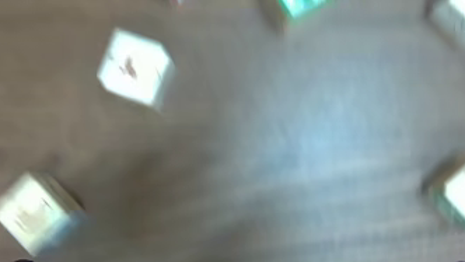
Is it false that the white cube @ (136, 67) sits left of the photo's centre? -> no
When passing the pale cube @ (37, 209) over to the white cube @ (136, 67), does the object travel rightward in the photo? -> yes
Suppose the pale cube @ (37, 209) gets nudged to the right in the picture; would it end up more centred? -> yes
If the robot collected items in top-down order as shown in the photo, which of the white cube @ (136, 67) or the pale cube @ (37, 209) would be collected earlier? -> the white cube
